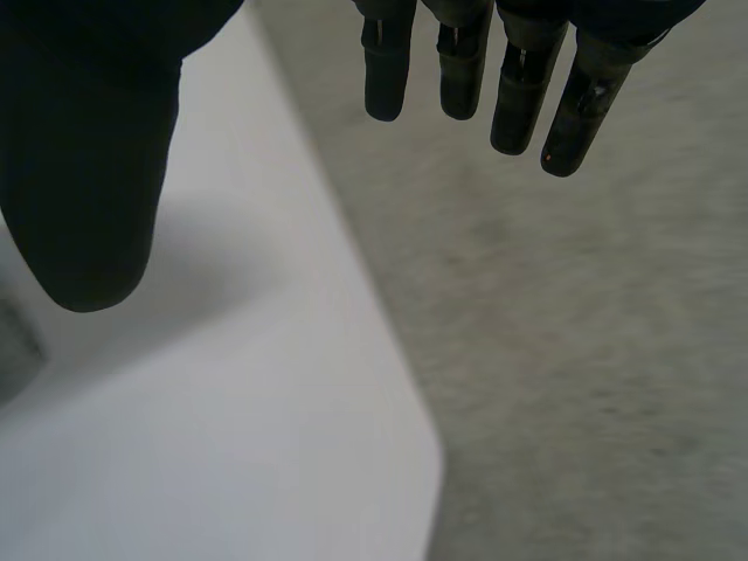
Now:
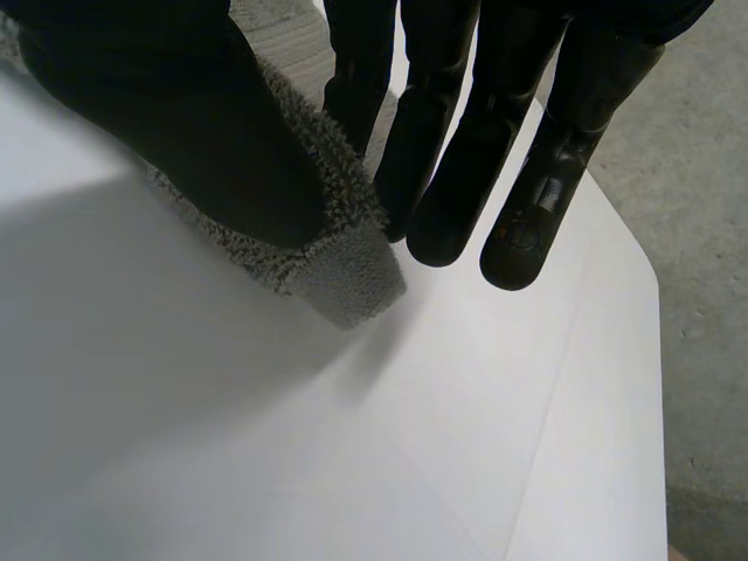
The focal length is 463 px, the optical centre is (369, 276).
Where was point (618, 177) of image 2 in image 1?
[438, 354]
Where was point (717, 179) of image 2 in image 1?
[520, 381]
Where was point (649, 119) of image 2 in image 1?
[472, 310]
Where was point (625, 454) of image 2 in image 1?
out of view
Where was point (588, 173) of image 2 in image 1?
[410, 345]
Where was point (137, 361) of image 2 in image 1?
out of view
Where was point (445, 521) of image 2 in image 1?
out of view
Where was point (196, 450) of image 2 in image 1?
out of view
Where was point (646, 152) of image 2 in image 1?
[466, 339]
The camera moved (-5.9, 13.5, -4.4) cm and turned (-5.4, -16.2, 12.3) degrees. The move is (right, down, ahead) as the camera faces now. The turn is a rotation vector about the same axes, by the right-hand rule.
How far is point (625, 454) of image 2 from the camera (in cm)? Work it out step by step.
Match in image 1: out of view, so can't triangulate
Depth ≈ 29.1 cm
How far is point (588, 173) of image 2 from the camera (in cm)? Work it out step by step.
Match in image 1: (410, 345)
Lens distortion: small
With the camera's turn undone = (410, 345) rotated by (5.4, 16.2, -12.3) degrees = (558, 279)
Disparity in y = 279 - 173 = 106 px
Pixels from centre = 279 - 276 = 3 px
Depth = (focal length × move down - pixels from centre × move ahead) / disparity = (463 × 13.5 - 3 × (-4.4)) / 106 = (6250.5 - (-13.2)) / 106 = 6263.7 / 106 = 59.1 cm
